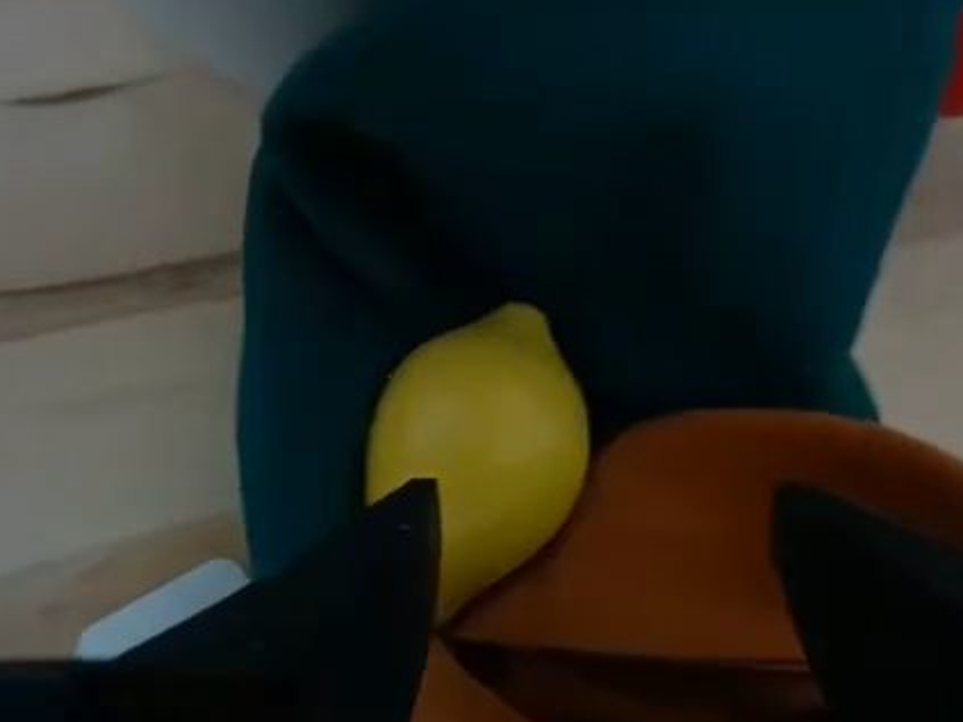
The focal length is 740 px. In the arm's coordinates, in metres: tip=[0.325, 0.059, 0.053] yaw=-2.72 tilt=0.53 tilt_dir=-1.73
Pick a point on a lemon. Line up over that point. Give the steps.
Lemon: pixel (479, 442)
Going straight down, the gripper lands at: (565, 513)
Gap right in the picture ~ -0.018 m
Gap up in the picture ~ 0.012 m
Picture right, in the arm's axes = (cos(yaw), sin(yaw)) = (cos(-2.72), sin(-2.72)) = (-0.912, -0.409)
Picture up, in the arm's axes = (-sin(yaw), cos(yaw)) = (0.409, -0.912)
Move = gap right * picture right + gap up * picture up = -0.018 * (-0.912, -0.409) + 0.012 * (0.409, -0.912) = (0.021, -0.004) m
New position = tip + move = (0.325, 0.059) + (0.021, -0.004) = (0.346, 0.055) m
Length of the move = sqrt(0.021**2 + (-0.004)**2) = 0.021 m
Lined up to begin with (within 0.02 m)? 0.021 >= 0.02, so no
